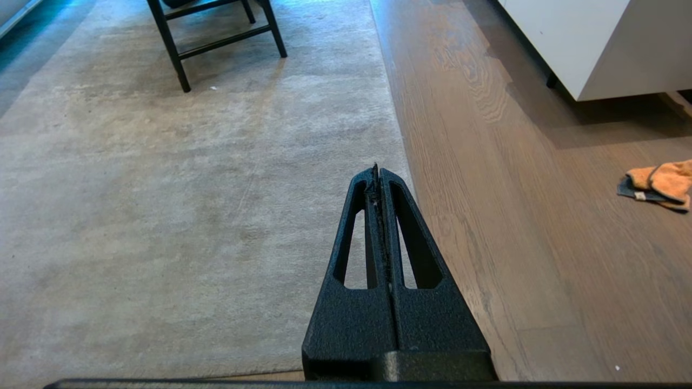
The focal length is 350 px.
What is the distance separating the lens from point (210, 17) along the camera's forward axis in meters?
1.702

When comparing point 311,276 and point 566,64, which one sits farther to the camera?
point 566,64

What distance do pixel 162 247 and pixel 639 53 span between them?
1.309 meters

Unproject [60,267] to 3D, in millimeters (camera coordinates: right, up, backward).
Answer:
(-734, -170, -888)

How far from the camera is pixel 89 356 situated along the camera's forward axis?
0.753 meters

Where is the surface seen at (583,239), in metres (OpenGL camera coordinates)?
(0.572, -0.090, -0.823)

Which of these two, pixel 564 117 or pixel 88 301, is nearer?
pixel 88 301

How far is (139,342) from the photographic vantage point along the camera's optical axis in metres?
0.769

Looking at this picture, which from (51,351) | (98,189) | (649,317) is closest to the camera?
(649,317)

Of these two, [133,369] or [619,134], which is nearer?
[133,369]

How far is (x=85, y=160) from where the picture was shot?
1.126 metres

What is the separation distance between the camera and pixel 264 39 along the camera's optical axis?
151.5 centimetres

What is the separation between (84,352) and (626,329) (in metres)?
1.149

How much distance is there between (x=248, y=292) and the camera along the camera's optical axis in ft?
2.657

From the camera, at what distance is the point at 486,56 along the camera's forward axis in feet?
4.322

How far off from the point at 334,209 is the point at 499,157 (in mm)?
506

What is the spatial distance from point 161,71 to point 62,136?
0.444 m

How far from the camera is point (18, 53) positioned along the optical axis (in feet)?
5.329

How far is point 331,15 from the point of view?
1609mm

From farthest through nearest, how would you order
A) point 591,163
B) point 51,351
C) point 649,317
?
point 591,163 → point 51,351 → point 649,317

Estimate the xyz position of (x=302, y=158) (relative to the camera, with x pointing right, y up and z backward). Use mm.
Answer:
(-130, 132, -1058)

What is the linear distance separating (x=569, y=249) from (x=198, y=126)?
116.4 cm

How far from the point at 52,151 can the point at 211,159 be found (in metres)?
0.585
